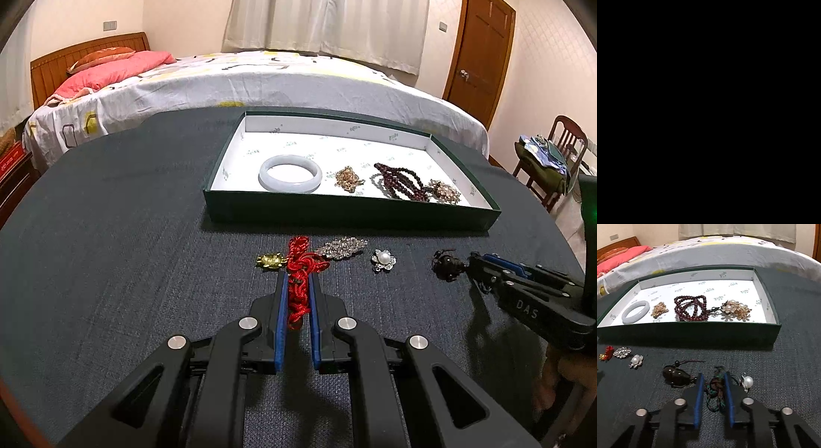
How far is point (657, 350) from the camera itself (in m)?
0.166

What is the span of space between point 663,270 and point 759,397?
2.082ft

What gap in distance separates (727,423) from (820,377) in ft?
0.405

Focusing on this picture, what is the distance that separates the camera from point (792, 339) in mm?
152

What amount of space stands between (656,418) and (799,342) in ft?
0.608

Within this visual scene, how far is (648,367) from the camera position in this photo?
0.147 metres

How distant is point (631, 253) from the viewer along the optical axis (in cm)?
105.4

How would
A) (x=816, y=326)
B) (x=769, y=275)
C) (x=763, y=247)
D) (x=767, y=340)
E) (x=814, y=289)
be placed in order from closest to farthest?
(x=767, y=340) → (x=816, y=326) → (x=814, y=289) → (x=769, y=275) → (x=763, y=247)

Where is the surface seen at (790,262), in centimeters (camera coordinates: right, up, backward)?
(33.5, 32.2, -39.6)

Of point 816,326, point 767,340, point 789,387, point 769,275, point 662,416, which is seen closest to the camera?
point 662,416

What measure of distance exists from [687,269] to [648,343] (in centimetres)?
21.6

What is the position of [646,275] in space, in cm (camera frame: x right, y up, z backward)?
(-33.2, 32.1, -56.5)

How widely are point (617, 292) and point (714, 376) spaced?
530mm

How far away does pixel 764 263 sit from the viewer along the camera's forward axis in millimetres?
432

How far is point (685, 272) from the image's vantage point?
11.74 inches

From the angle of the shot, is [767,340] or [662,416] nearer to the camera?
[662,416]

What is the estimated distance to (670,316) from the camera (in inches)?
8.39

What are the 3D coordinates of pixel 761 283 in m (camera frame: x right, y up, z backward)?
(0.098, 0.102, -0.215)

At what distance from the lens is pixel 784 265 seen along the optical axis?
0.412m

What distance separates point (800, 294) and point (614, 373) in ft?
1.303

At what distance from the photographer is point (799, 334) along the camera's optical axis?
0.157 metres

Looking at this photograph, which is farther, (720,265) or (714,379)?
(720,265)

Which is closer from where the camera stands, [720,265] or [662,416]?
[662,416]
